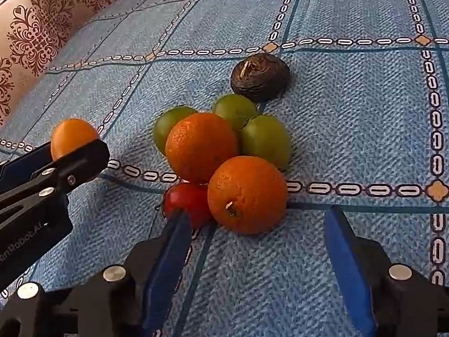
Operator: Suppose the dark wrinkled brown fruit at x=261, y=77 leans over sideways onto the small red tomato-like fruit at x=189, y=197. Which side of the dark wrinkled brown fruit at x=261, y=77 should be propped, left or right, camera's view?
Robot: left
Operator: Looking at the front of a transparency of this image, is the dark wrinkled brown fruit at x=261, y=77 on the right or left of the small red tomato-like fruit at x=189, y=197?
Robot: right
Operator: Adding atmospheric haze in post, where far objects fade toward gray, which of the small orange fruit at x=247, y=191 or the dark wrinkled brown fruit at x=261, y=77 would keep more of its original color?
Robot: the small orange fruit
Operator: Which of the dark wrinkled brown fruit at x=261, y=77 or the small red tomato-like fruit at x=189, y=197 would a wiper moving upward from the image's bottom border reach sooner?
Robot: the small red tomato-like fruit
